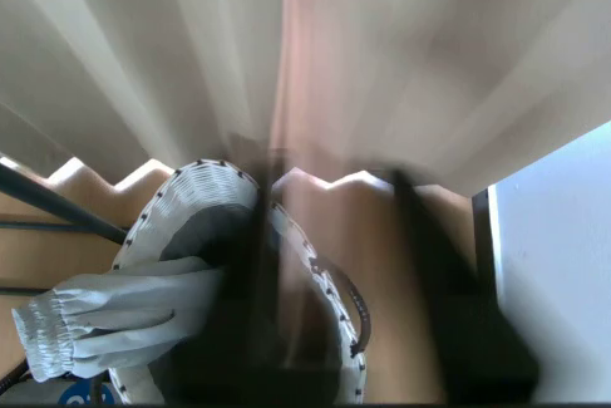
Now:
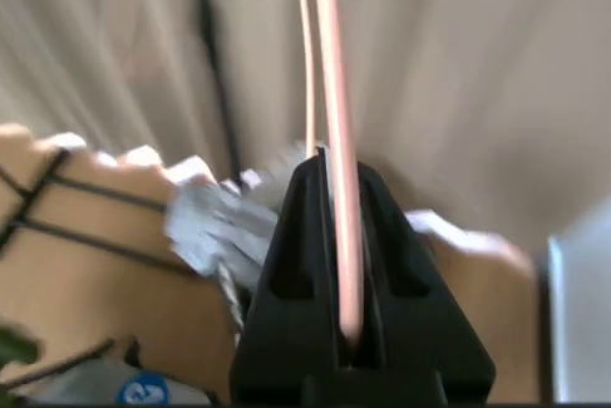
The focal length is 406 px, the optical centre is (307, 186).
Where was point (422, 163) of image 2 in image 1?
[341, 139]
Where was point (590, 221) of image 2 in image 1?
[527, 165]
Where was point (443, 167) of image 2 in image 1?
[366, 140]
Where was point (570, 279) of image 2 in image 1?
[509, 224]
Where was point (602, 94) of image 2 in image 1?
[545, 57]
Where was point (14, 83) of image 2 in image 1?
out of view
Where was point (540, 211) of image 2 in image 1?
[475, 161]
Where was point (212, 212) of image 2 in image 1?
[70, 333]
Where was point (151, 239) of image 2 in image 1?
[48, 266]
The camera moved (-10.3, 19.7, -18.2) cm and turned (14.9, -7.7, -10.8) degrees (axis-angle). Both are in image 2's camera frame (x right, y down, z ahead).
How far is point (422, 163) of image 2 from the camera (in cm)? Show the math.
In image 1: (341, 139)
Lens distortion: small
With the camera's turn undone = (341, 139) rotated by (-14.9, 7.7, 10.8) degrees = (396, 258)
Disparity in y = 258 - 163 = 95 px
Pixels from centre = 258 - 186 = 72 px
Depth = (focal length · move down - pixels from centre · move ahead) / disparity = (406 · 19.7 - 72 · (-18.2)) / 95 = (7998.2 - (-1310.4)) / 95 = 9308.6 / 95 = 98.0 cm
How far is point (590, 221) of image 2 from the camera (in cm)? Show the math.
In image 1: (527, 165)
Lens distortion: small
With the camera's turn undone = (527, 165) rotated by (-14.9, 7.7, 10.8) degrees = (603, 328)
Disparity in y = 328 - 221 = 107 px
Pixels from centre = 328 - 186 = 142 px
Depth = (focal length · move down - pixels from centre · move ahead) / disparity = (406 · 19.7 - 142 · (-18.2)) / 107 = (7998.2 - (-2584.4)) / 107 = 10582.6 / 107 = 98.9 cm
